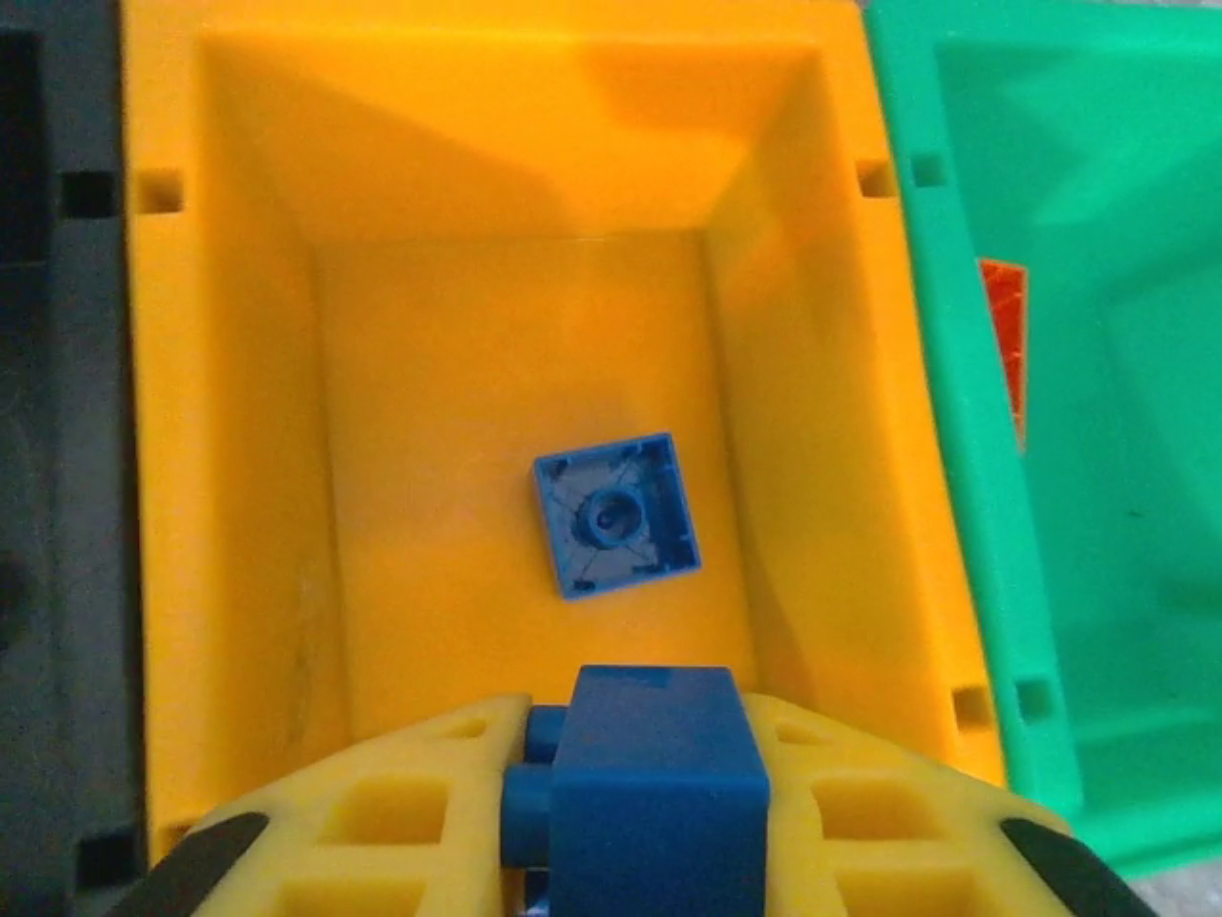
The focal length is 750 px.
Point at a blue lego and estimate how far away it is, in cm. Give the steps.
Position in the image: (613, 497)
Edges: (600, 446), (632, 583)
Size in pixels = √((632 - 600)² + (583 - 446)²) = 141 px
Real size ≈ 3.2 cm
Distance from the camera = focal length × real size / size in pixels = 750 × 3.2 / 141 = 17.0 cm
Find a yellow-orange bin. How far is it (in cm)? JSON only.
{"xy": [455, 239], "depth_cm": 18.3}
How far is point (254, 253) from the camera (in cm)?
12.9
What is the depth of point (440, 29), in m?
0.12
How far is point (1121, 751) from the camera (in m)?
0.18
